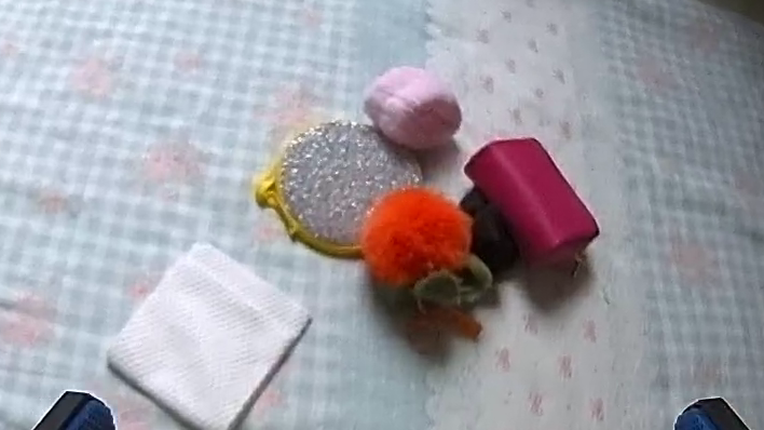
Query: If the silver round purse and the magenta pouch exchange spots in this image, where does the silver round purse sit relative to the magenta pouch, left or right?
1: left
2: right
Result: 2
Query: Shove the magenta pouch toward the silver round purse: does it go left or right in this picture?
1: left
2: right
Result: 1
